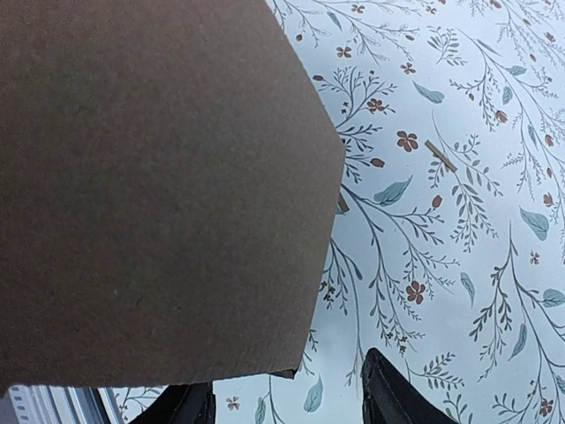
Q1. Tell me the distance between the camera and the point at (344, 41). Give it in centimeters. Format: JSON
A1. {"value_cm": 22.7}

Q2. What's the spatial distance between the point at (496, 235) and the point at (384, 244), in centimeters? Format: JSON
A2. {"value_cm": 8.6}

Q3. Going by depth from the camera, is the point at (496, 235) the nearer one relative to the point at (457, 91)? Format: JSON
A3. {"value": true}

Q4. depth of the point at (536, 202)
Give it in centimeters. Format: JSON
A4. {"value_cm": 17.5}

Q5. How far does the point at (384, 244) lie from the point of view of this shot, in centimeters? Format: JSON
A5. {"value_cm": 18.6}

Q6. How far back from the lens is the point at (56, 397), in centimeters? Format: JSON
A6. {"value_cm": 18.7}

